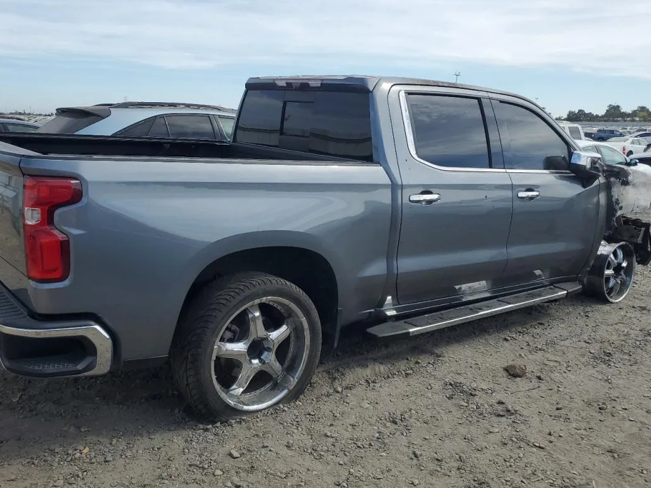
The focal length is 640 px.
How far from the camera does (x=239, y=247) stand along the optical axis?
10.5ft

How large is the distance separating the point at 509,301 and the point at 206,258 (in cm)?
255

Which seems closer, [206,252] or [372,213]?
[206,252]

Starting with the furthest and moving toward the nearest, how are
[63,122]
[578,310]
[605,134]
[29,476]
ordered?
1. [605,134]
2. [63,122]
3. [578,310]
4. [29,476]

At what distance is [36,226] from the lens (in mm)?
2690

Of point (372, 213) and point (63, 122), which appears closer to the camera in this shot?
point (372, 213)

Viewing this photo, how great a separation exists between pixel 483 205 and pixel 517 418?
4.70 feet

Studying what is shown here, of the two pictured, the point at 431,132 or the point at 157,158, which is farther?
the point at 431,132

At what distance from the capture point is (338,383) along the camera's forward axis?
157 inches

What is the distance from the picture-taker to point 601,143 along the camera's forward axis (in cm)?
1543

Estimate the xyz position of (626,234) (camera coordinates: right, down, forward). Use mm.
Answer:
(2799, -88, 5913)

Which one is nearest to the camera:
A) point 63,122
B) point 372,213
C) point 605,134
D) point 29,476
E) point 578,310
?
point 29,476

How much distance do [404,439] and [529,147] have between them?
2.61m

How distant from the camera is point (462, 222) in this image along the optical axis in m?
4.20

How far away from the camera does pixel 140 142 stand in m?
4.79

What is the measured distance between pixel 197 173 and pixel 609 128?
2166 inches

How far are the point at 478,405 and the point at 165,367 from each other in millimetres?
1971

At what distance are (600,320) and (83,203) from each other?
4.45m

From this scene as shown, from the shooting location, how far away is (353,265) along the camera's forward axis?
369 cm

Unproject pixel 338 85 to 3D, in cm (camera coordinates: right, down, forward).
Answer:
(9, -101, 406)

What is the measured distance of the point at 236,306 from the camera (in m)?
3.21

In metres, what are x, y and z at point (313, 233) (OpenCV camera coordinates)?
(-0.07, -0.05, 3.44)

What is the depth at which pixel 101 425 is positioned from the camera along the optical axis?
336 cm
